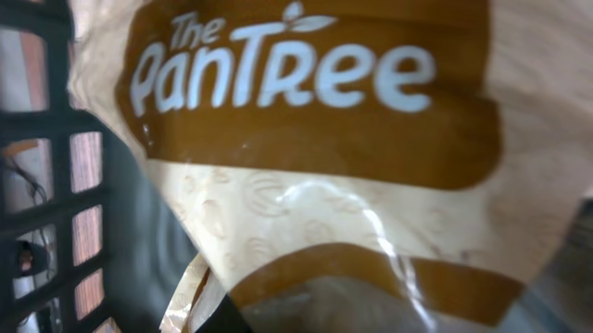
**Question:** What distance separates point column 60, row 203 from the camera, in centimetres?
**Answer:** approx. 12.1 cm

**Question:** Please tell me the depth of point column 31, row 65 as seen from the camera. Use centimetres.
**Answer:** approx. 10.0 cm

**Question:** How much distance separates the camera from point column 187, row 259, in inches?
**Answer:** approx. 6.3 in

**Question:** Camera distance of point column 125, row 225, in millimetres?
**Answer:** approx. 153 mm

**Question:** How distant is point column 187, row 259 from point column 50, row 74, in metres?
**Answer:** approx. 0.103 m

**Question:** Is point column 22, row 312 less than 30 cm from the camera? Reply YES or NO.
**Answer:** YES

